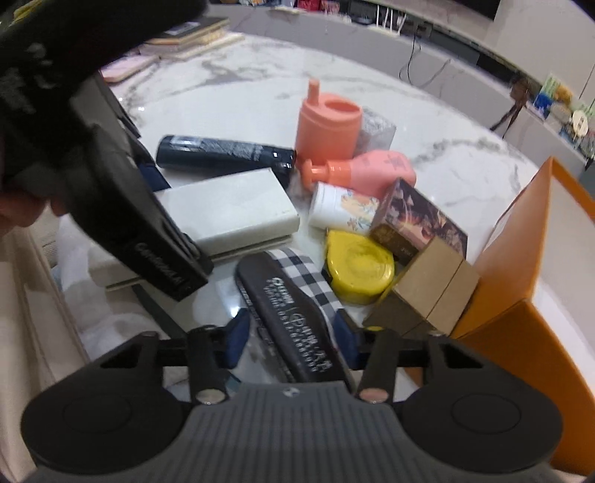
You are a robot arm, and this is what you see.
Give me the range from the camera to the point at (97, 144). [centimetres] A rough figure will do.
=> 7 cm
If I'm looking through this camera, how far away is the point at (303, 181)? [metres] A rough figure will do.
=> 0.24 m
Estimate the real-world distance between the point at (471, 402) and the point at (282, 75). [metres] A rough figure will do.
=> 0.50 m
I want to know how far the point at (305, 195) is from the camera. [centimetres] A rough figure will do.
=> 26 cm
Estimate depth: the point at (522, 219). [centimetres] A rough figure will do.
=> 15 cm
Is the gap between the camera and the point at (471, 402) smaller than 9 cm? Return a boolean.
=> True
